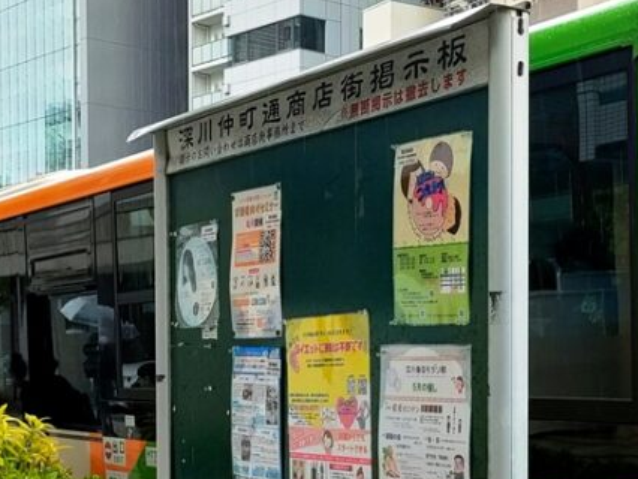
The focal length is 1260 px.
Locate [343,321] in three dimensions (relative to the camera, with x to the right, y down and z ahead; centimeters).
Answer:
(6, 19, 287)

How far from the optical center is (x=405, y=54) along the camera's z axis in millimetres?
2748

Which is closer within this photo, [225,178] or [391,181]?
[391,181]

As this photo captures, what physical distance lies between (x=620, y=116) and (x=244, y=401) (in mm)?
1719

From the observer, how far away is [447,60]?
2602mm

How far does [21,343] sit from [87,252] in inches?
56.3

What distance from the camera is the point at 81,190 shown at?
9094mm

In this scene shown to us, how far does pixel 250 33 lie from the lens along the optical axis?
51.4m

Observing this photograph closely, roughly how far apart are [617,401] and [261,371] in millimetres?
1449

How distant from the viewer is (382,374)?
8.88 ft

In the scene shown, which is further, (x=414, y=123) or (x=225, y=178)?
(x=225, y=178)

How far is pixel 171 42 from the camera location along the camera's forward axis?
192ft

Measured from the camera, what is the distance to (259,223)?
10.9 ft

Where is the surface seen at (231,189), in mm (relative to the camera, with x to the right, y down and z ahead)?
(-236, -134, 3513)

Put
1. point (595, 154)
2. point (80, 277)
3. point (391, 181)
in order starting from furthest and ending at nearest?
point (80, 277) → point (595, 154) → point (391, 181)

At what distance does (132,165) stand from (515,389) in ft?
20.9

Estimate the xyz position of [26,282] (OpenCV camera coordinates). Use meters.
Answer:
(-2.21, 0.34, 9.86)

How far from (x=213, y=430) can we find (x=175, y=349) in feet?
1.11

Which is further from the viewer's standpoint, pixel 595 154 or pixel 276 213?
pixel 595 154

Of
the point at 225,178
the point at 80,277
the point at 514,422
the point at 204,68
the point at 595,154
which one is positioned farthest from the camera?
the point at 204,68

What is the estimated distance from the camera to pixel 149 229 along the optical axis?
813 cm

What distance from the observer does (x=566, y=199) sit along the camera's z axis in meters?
4.41

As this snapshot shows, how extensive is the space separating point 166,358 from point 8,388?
22.4ft
